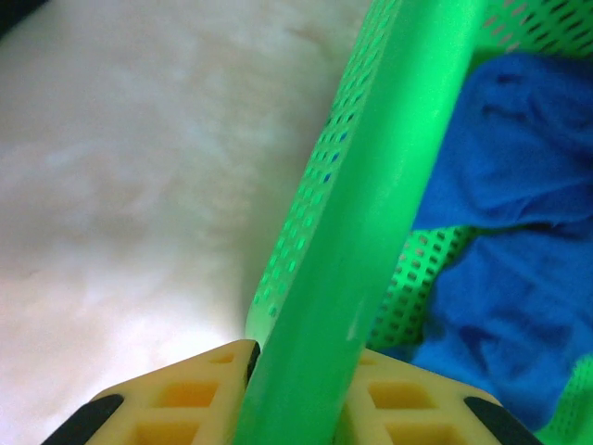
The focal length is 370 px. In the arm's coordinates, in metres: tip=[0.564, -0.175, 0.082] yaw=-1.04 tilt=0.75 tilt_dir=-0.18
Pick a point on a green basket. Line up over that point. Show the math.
Green basket: at (345, 238)
Spot straight below the gripper: (215, 323)
Gap right in the picture ~ -0.016 m, ignoring height (the point only appears right of the landing spot because of the viewpoint)
Gap up in the picture ~ 0.029 m
Picture right, in the arm's axes = (cos(yaw), sin(yaw)) = (cos(-1.04), sin(-1.04)) = (0.506, -0.862)
Picture up, in the arm's axes = (-sin(yaw), cos(yaw)) = (0.862, 0.506)
Move = gap right * picture right + gap up * picture up = -0.016 * (0.506, -0.862) + 0.029 * (0.862, 0.506) = (0.017, 0.028) m
Target = tip + move = (0.564, -0.175) + (0.017, 0.028) = (0.581, -0.147) m
Length of the move = sqrt(0.017**2 + 0.028**2) = 0.033 m
Already lined up (within 0.02 m)? 0.033 >= 0.02, so no
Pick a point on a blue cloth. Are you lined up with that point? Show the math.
Blue cloth: at (510, 326)
Spot straight below the gripper: (215, 323)
Gap right in the picture ~ 0.132 m
Gap up in the picture ~ -0.006 m
Picture right, in the arm's axes = (cos(yaw), sin(yaw)) = (cos(-1.04), sin(-1.04)) = (0.506, -0.862)
Picture up, in the arm's axes = (-sin(yaw), cos(yaw)) = (0.862, 0.506)
Move = gap right * picture right + gap up * picture up = 0.132 * (0.506, -0.862) + (-0.006) * (0.862, 0.506) = (0.062, -0.117) m
Target = tip + move = (0.564, -0.175) + (0.062, -0.117) = (0.626, -0.292) m
Length of the move = sqrt(0.062**2 + (-0.117)**2) = 0.132 m
Lined up (within 0.02 m)? 0.132 >= 0.02, so no
